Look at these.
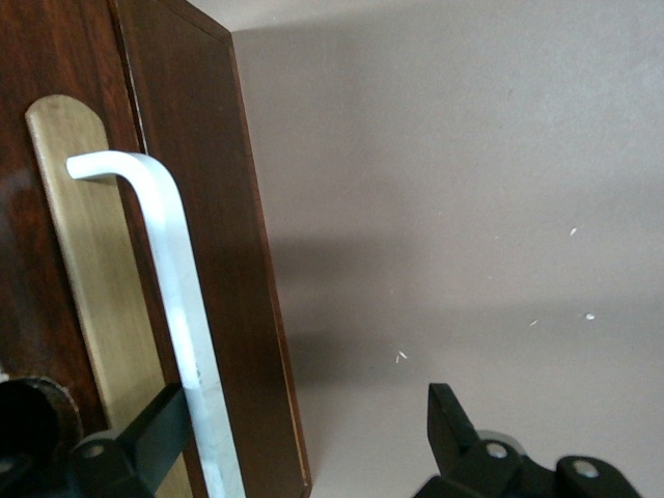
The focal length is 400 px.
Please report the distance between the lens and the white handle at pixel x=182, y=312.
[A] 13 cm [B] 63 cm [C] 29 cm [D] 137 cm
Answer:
A
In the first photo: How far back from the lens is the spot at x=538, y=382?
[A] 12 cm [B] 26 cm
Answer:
B
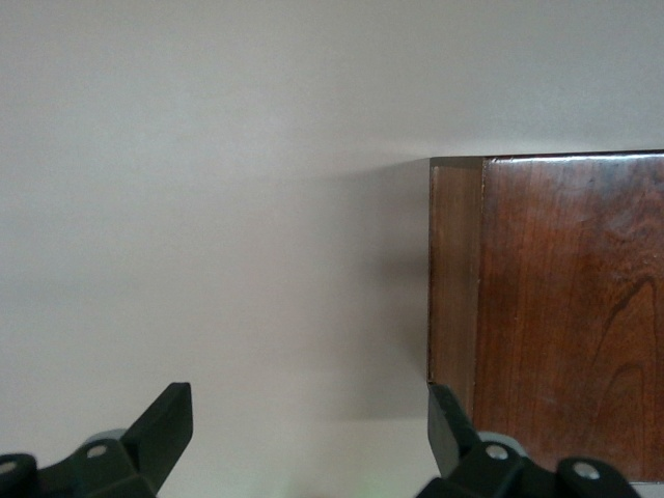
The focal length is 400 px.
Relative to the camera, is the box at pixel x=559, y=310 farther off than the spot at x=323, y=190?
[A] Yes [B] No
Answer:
B
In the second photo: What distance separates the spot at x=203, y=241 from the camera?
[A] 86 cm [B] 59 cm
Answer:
B
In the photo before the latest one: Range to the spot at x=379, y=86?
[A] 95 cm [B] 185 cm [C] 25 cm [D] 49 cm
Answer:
C
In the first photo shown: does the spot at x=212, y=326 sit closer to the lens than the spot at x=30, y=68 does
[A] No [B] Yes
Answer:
A
